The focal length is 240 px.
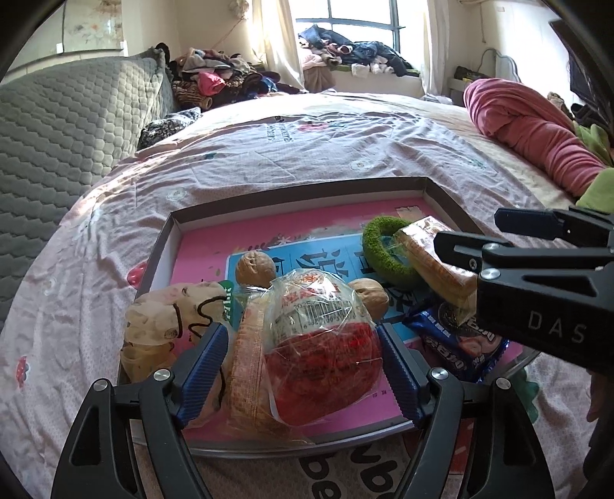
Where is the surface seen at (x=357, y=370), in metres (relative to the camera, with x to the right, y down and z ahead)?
(0.022, 0.043, 0.087)

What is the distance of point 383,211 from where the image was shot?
248 millimetres

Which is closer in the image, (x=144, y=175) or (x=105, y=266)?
(x=105, y=266)

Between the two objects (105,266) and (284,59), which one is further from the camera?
(284,59)

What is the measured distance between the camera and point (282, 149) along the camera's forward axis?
37.7cm

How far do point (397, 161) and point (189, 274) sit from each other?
1.051 ft

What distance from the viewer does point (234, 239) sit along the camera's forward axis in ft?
0.777

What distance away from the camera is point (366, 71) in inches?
72.63

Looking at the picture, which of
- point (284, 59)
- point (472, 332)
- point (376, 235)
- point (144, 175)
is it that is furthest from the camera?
point (284, 59)

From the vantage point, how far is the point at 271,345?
9.4 centimetres

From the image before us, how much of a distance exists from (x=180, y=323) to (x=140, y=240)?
19.2cm

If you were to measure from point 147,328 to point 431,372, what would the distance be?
15.5 cm

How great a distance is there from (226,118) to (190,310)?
0.938m

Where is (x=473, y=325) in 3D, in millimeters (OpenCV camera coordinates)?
(110, 40, 121)

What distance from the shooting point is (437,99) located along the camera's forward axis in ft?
5.814

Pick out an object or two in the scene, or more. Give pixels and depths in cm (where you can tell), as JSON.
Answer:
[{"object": "red-and-white wrapped snack", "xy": [319, 346], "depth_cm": 8.5}, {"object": "rolled pink blanket", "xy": [530, 131]}, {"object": "grey quilted cushion", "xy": [69, 127]}, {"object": "beige drawstring pouch", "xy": [169, 319], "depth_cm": 12.9}, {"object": "bedsheet", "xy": [288, 154], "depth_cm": 35.5}, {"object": "shallow box tray", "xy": [292, 192], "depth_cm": 24.7}]

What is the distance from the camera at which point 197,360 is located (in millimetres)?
80

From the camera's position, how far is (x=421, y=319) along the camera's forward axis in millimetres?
136
